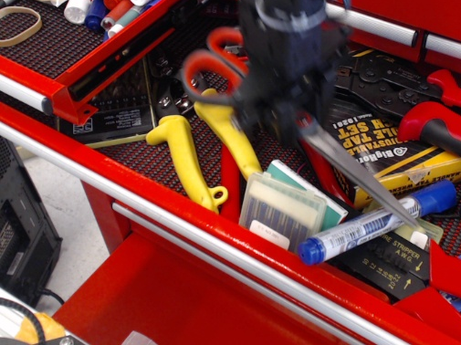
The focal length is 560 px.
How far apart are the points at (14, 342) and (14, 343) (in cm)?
0.0
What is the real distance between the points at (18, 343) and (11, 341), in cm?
0.4
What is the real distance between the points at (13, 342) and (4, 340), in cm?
0.5
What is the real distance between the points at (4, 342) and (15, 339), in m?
0.005
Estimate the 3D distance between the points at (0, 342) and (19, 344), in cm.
0.9
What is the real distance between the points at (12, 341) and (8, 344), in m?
0.002
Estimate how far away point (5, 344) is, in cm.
25.6
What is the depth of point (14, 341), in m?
0.26
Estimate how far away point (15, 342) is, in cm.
25.7
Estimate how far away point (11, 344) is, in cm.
25.6
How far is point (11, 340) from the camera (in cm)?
25.8
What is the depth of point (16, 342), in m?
0.26
